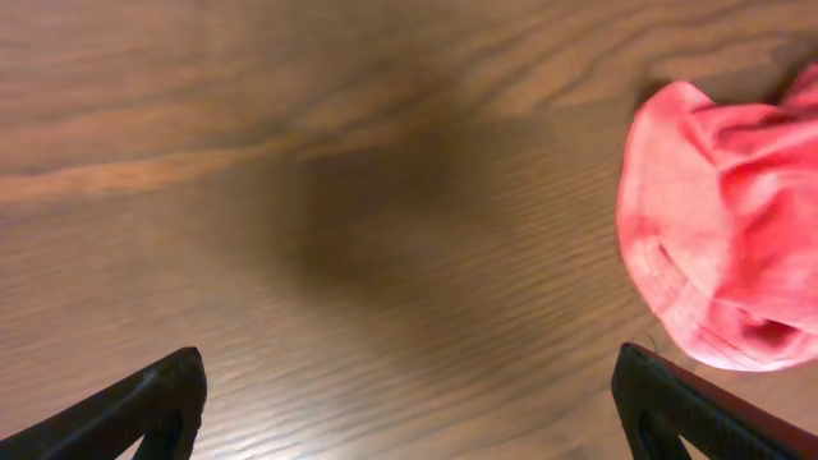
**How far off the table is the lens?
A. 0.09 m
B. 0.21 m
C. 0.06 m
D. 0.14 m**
B

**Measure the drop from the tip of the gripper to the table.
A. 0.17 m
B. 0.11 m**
B

